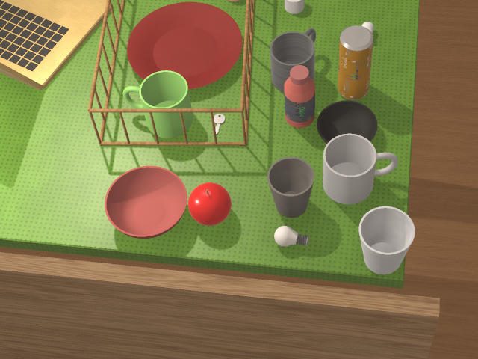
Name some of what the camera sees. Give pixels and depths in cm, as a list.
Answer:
- mug (163, 96): 154.7 cm

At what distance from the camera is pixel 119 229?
1.380 metres

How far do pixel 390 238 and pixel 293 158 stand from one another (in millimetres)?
190

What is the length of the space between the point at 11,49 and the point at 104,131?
0.259m

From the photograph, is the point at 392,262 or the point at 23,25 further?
the point at 23,25

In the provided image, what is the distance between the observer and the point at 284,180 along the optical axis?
1.422m

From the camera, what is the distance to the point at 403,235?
1340 millimetres

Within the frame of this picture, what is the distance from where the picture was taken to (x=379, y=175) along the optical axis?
1432 mm

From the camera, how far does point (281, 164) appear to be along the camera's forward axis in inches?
54.83

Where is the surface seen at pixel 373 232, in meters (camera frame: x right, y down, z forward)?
(0.201, 0.079, 1.359)

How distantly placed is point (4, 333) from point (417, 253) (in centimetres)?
154.0

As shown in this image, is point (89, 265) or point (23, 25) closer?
point (89, 265)

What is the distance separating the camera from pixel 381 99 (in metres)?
1.537

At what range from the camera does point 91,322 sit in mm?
1018

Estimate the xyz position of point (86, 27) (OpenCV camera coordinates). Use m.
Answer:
(-0.278, -0.277, 1.655)

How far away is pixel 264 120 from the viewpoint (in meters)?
1.528

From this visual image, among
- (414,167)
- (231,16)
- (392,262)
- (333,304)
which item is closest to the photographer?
(333,304)

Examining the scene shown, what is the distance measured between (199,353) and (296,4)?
79.6 centimetres
